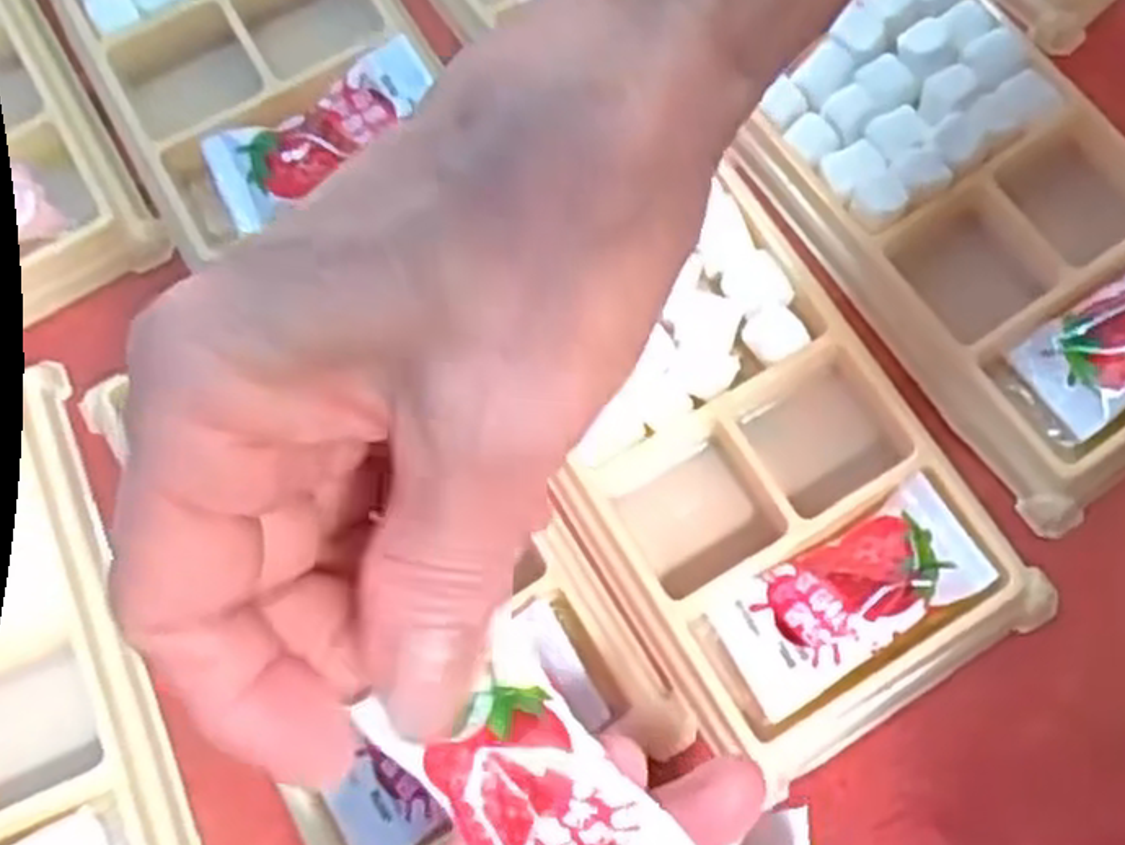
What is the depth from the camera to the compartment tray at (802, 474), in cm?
25.7
